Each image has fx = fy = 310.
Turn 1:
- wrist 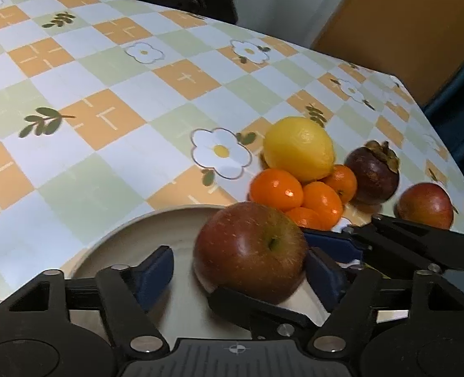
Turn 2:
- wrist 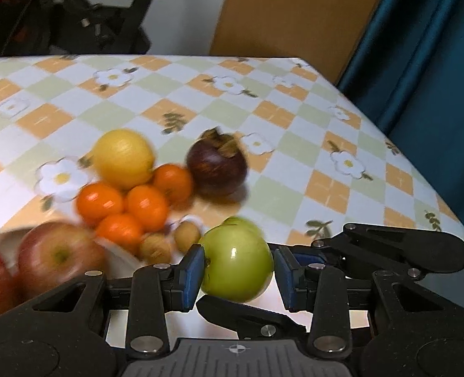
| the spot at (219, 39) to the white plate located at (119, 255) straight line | 58.6 centimetres |
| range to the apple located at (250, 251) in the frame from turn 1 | 14.5 centimetres |
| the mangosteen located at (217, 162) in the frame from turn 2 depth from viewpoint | 27.8 centimetres |
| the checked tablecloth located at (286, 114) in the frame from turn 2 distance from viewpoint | 46.6 centimetres |
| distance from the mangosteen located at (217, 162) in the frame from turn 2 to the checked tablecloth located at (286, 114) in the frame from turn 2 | 23.0 centimetres |
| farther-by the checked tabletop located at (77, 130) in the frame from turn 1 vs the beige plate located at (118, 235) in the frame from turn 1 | 6.4 centimetres |
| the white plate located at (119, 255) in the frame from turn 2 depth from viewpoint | 21.1 centimetres |
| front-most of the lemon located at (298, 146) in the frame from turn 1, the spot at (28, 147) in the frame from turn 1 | the spot at (28, 147) in the frame from turn 1 |
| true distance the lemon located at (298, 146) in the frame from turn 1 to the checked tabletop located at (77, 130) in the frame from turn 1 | 17.6 centimetres |
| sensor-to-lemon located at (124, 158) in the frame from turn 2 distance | 24.9 centimetres |
